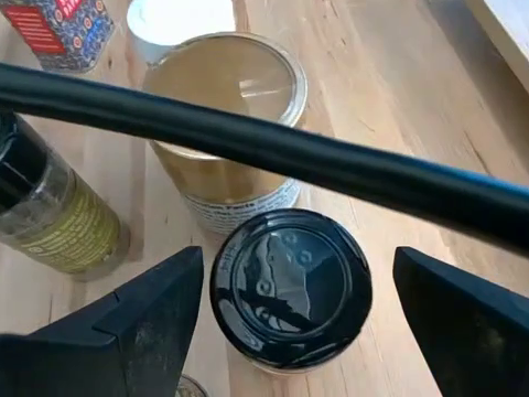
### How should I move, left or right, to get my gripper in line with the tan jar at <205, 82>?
left

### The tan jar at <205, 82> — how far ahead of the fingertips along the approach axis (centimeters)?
approximately 3.5 cm

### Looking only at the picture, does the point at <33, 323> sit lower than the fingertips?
yes

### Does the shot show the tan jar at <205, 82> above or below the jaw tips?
above

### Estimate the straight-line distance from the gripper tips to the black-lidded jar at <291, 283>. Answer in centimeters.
approximately 1.5 cm

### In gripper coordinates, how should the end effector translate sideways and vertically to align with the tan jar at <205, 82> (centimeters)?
3.2 cm left; 5.1 cm up

